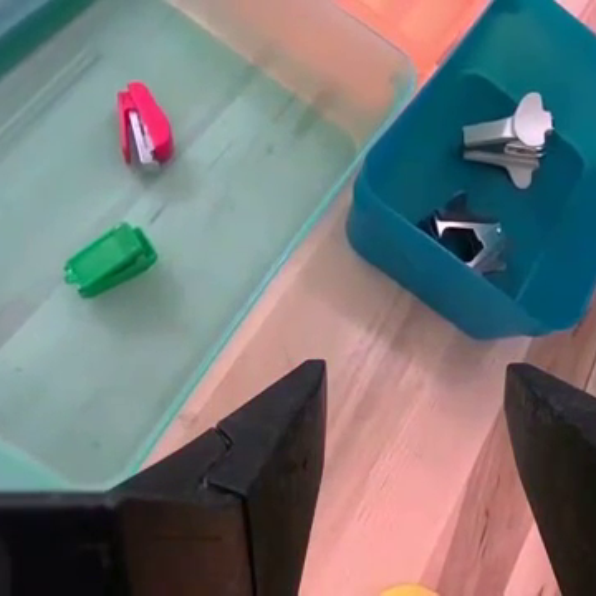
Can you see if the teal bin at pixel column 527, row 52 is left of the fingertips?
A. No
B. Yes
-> A
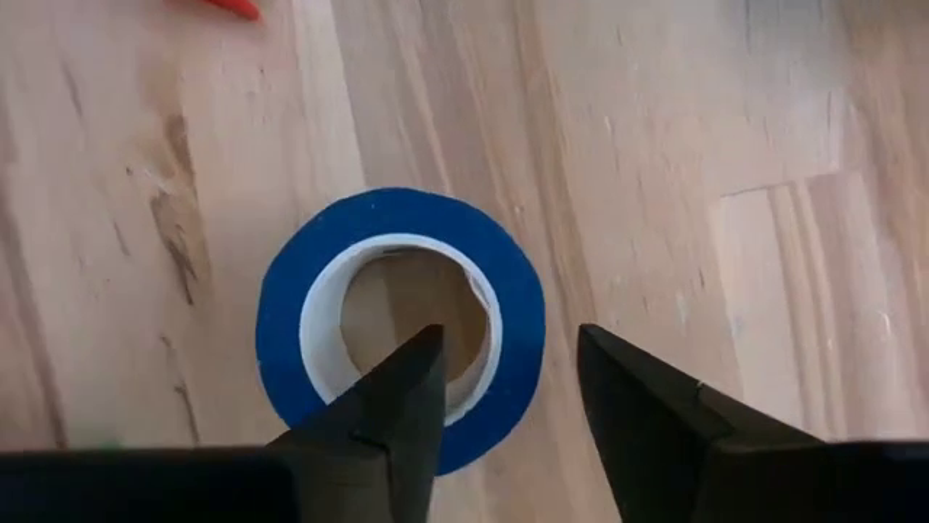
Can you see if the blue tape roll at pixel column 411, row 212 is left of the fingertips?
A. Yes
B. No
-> A
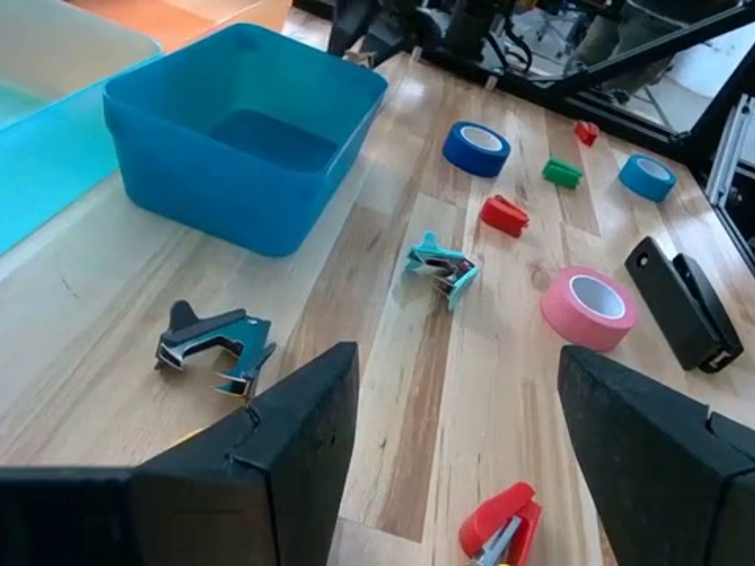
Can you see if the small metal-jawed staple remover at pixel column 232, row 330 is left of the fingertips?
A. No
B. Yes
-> B
